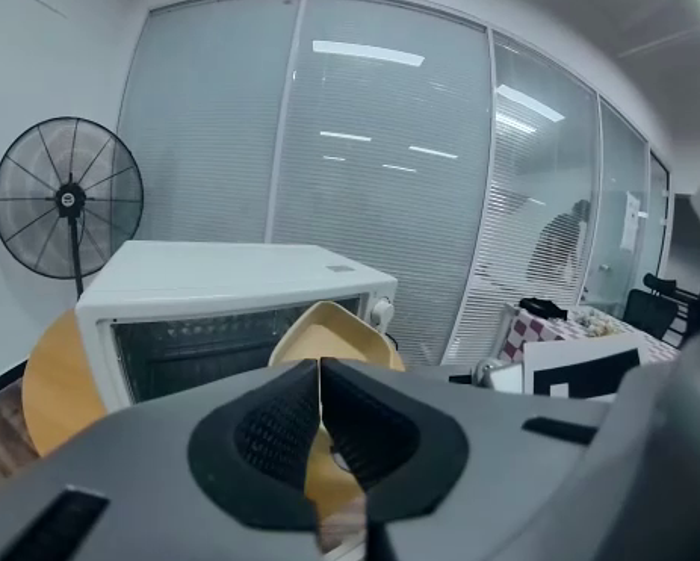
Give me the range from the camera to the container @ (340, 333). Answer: 0.317 metres
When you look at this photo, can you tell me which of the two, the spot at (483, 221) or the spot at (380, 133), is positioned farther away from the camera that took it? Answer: the spot at (483, 221)
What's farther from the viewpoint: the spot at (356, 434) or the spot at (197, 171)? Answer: the spot at (197, 171)
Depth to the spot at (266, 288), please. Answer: 0.248 metres
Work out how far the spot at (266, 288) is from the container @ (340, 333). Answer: 0.124 metres
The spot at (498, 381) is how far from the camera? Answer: 0.109 metres
